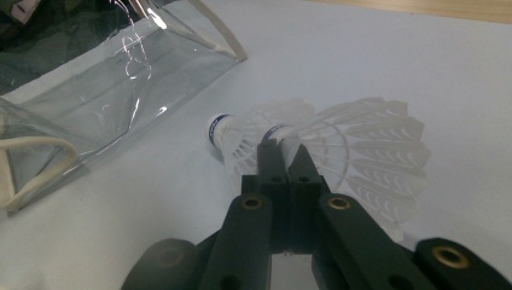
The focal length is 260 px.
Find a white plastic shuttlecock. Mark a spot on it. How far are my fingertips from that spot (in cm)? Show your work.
Where the fingertips would meet: at (276, 160), depth ≈ 11.2 cm
White plastic shuttlecock: at (360, 137), depth ≈ 13.2 cm
Forward = object depth − fingertip depth = 13.2 − 11.2 = 2.0 cm
Right of the fingertips ≈ 4.4 cm
Down from the fingertips ≈ -1.0 cm
Total distance = √(forward² + right² + down²) = √(2.0² + 4.4² + (-1.0)²) = 4.9 cm
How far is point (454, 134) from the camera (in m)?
0.156
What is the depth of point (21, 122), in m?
0.299
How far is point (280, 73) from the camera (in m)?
0.243
